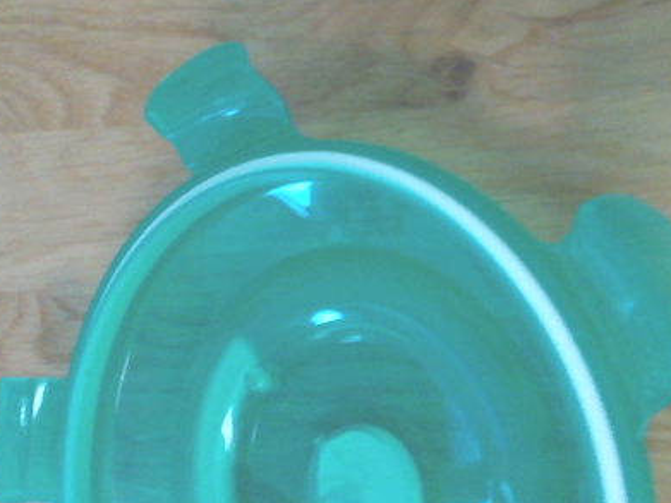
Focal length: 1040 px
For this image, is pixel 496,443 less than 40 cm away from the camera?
Yes
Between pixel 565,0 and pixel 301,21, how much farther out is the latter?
Roughly 4.2 cm
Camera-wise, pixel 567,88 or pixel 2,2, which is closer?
Pixel 567,88
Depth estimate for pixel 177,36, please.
Roughly 28.2 cm
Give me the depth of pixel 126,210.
Roughly 29.5 cm
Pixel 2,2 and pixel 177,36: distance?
Roughly 8.4 cm
